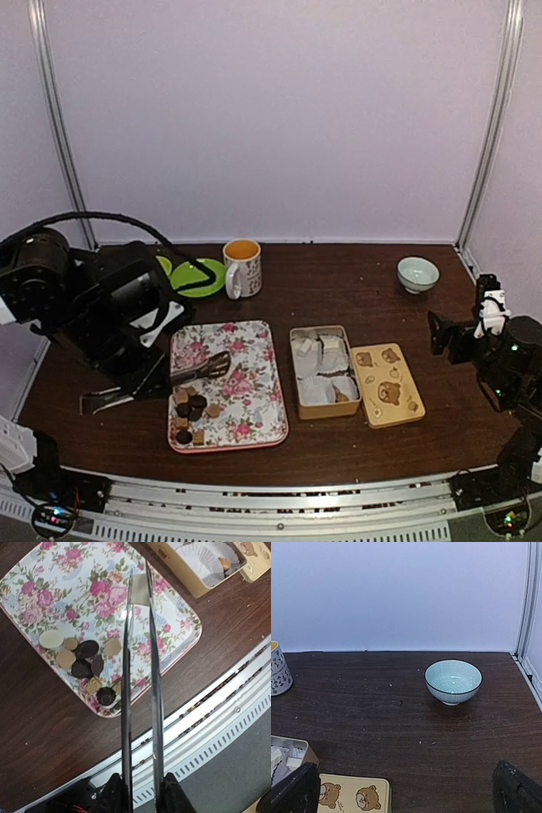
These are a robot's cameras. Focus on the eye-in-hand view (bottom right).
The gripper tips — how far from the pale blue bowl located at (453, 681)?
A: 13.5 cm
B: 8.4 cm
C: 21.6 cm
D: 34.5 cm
D: 34.5 cm
